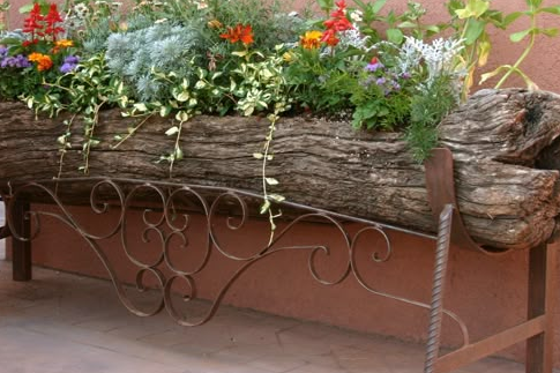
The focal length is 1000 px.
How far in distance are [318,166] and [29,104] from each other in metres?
1.29

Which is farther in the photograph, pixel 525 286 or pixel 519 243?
pixel 525 286

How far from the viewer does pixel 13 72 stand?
4.01 meters

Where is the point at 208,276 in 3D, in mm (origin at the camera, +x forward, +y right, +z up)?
(4620, -331, -417)

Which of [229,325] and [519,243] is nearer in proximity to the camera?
[519,243]

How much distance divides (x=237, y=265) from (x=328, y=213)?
4.35 ft

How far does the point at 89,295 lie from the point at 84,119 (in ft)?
4.00

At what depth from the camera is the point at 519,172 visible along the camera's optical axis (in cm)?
285

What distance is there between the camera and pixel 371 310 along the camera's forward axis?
4.10 metres

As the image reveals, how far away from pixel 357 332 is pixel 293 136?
117cm

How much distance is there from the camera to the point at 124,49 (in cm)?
376

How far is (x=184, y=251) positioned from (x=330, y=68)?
62.4 inches

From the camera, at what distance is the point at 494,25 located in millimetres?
3606

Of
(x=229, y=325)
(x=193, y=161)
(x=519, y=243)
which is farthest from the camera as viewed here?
(x=229, y=325)

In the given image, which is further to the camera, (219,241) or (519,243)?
(219,241)

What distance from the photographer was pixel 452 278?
389cm

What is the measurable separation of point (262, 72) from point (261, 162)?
0.34 m

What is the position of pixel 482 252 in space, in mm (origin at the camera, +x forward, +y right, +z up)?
(3070, 613, -200)

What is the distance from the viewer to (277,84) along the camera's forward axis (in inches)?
133

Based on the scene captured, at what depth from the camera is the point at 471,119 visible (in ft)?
9.70

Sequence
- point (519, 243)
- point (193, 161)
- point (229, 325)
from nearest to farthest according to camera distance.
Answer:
point (519, 243)
point (193, 161)
point (229, 325)

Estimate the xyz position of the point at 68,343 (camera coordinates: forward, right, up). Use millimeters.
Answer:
(3886, -826, -614)

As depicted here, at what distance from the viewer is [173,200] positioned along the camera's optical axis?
150 inches
